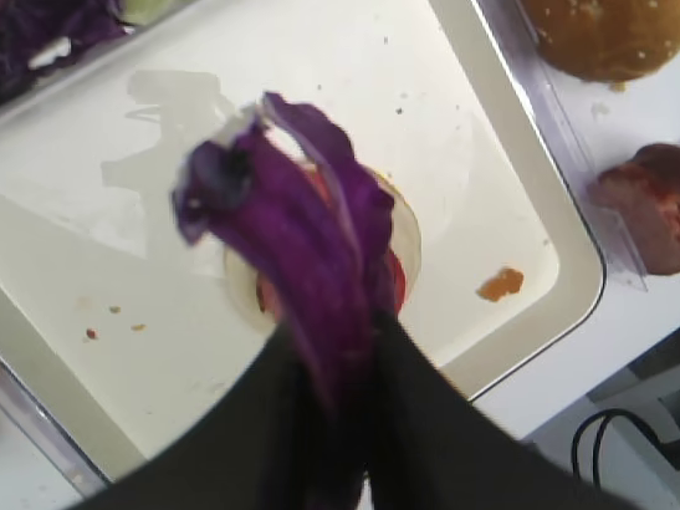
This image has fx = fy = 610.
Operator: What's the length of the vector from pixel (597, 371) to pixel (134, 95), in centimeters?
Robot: ~29.1 cm
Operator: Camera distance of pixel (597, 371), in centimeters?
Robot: ~36.0 cm
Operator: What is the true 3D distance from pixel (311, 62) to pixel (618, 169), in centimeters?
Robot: ~15.7 cm
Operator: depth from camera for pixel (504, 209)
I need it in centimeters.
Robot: ~31.8 cm
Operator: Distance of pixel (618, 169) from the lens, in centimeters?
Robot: ~29.7 cm
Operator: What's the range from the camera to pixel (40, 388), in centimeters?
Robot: ~28.2 cm
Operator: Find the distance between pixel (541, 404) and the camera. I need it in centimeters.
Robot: ~35.7 cm
